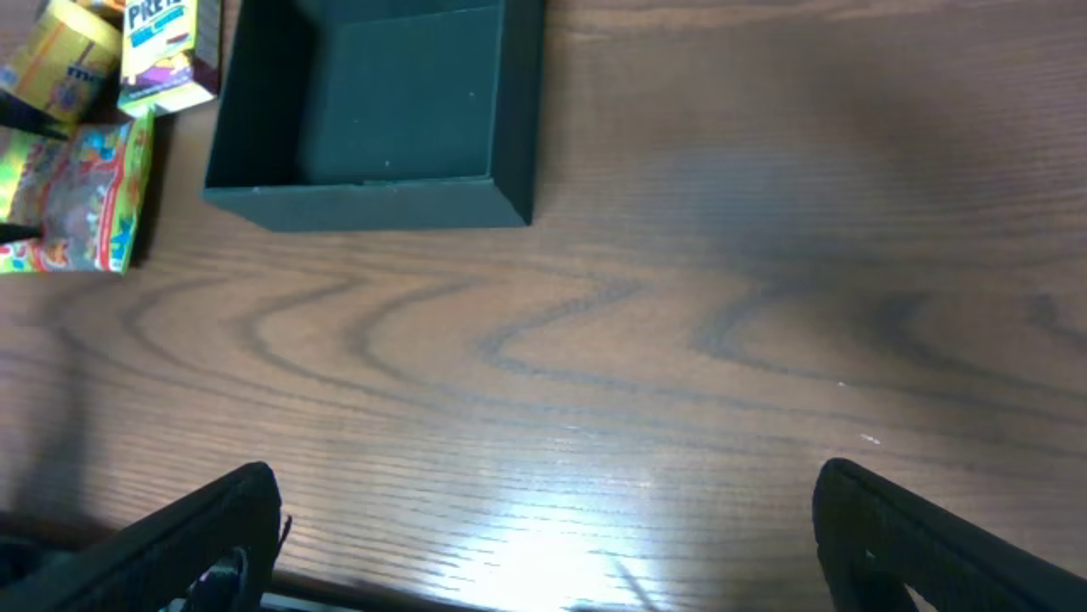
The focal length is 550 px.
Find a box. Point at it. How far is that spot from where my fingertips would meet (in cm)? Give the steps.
Where the fingertips would meet: pixel (537, 506), depth ≈ 9.5 cm
Box: pixel (172, 26), depth ≈ 44.8 cm
Ahead = object depth - fingertip depth = 44.8 - 9.5 = 35.3 cm
Right of the fingertips ≈ -30.1 cm
Down from the fingertips ≈ -26.3 cm
Total distance = sqrt(ahead^2 + right^2 + down^2) = sqrt(35.3^2 + (-30.1)^2 + (-26.3)^2) = 53.3 cm
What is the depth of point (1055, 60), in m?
0.317
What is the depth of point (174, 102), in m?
0.452
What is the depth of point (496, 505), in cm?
33.8
